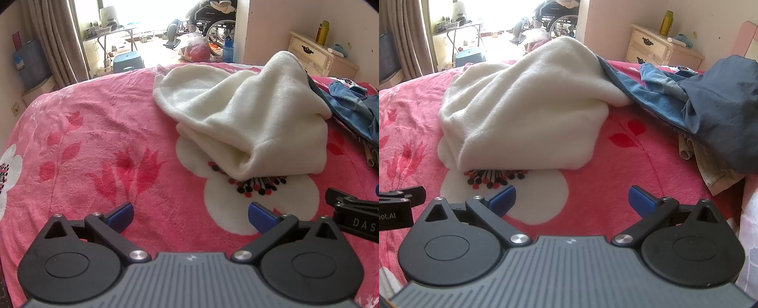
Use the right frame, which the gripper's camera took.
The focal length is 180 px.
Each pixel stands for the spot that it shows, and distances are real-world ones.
Calculate the distance from pixel (x=686, y=65) to pixel (x=660, y=80). No need to be exact.
1.0 meters
Please report the distance between the lens and pixel (x=563, y=13). No need to be exact.
1.4 meters
Tell which is farther away: pixel (x=660, y=80) or pixel (x=686, y=65).
Pixel (x=686, y=65)
Could you estimate how far pixel (x=635, y=55) is from the camera? No need to be exact.
1.3 meters
How far does the camera sit from pixel (x=521, y=29)? No need to be exact.
1.6 meters
